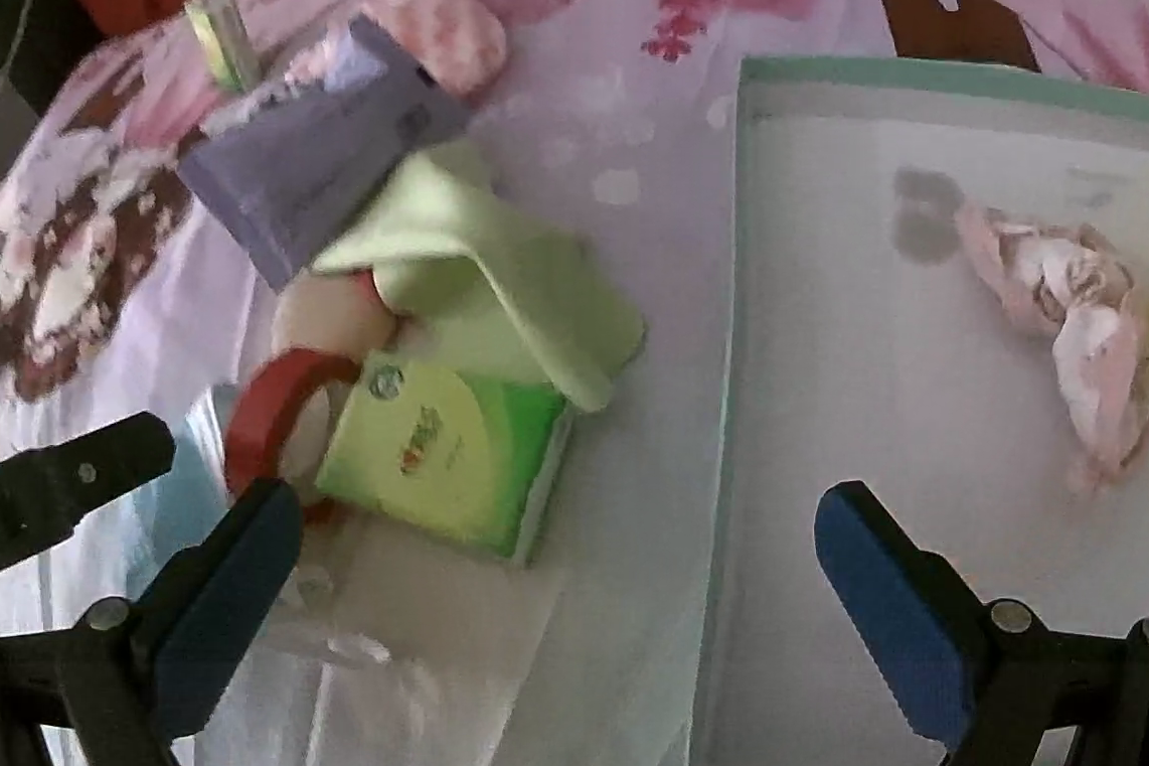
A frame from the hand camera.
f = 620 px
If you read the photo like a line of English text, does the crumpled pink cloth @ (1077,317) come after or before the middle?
After.
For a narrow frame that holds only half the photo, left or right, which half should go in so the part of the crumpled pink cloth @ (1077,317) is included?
Right.
